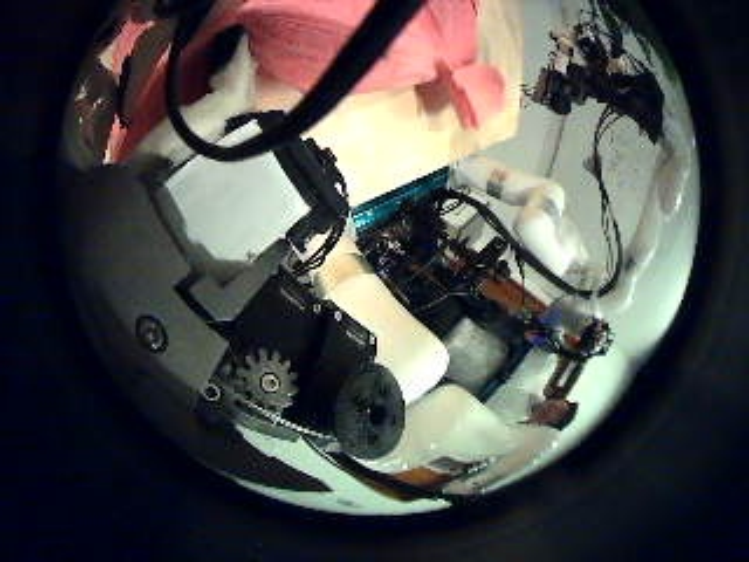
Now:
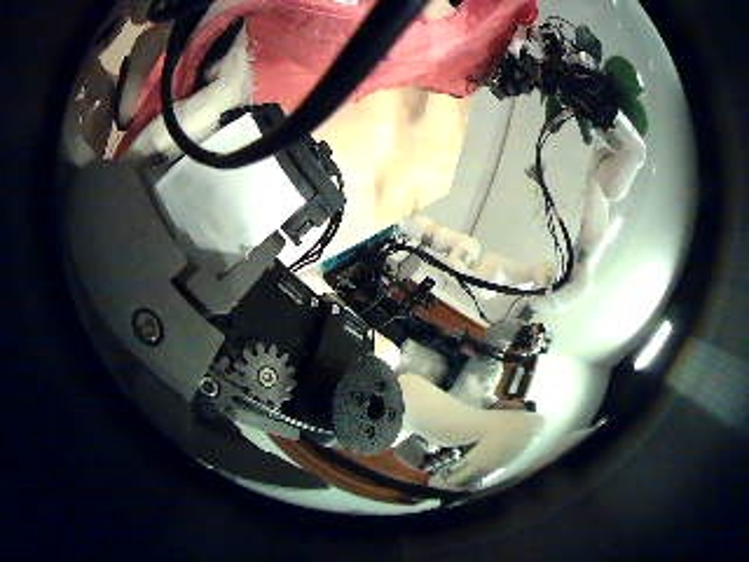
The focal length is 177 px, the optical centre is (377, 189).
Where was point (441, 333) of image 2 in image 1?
[504, 314]
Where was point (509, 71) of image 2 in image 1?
moved
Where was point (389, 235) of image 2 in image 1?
[443, 183]
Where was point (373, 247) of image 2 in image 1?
[422, 199]
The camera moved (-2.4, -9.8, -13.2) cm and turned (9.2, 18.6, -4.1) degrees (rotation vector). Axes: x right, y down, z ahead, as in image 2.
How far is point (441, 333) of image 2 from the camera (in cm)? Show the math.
Same point in image 1: (504, 314)
Lens distortion: too large to triangulate
Depth by eye ≈ 62.6 cm
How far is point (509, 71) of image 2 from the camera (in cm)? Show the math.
Same point in image 1: it moved, so can't triangulate
Depth by eye ≈ 22.2 cm
